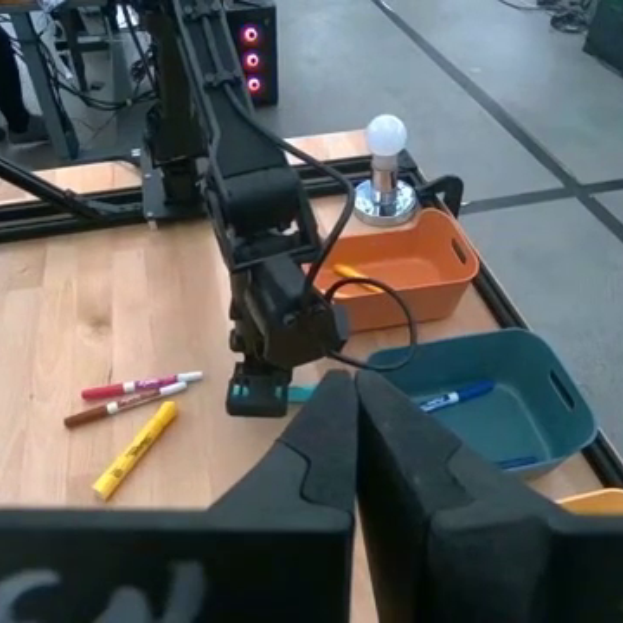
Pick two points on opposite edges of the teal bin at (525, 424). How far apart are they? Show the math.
Real span ≈ 15.9 cm
Opposite edges: (446, 340), (565, 458)
Span in pixels = √((565 - 446)² + (458 - 340)²) = 168 px
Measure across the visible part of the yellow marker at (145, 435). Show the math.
Real span ≈ 11.7 cm
Opposite edges: (98, 494), (173, 402)
Span in pixels = √((173 - 98)² + (494 - 402)²) = 119 px
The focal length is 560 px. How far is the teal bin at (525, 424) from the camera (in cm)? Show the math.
Distance from the camera = focal length × real span / span in pixels = 560 × 15.9 / 168 = 53.0 cm
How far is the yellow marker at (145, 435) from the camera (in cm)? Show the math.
Distance from the camera = focal length × real span / span in pixels = 560 × 11.7 / 119 = 55.1 cm
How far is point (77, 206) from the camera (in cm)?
81.4
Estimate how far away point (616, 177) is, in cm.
238.9
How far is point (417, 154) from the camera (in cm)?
251.7
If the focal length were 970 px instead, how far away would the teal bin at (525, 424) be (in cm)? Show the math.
Distance from the camera = focal length × real span / span in pixels = 970 × 15.9 / 168 = 91.8 cm
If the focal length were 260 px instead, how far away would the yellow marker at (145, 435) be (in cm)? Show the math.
Distance from the camera = focal length × real span / span in pixels = 260 × 11.7 / 119 = 25.6 cm
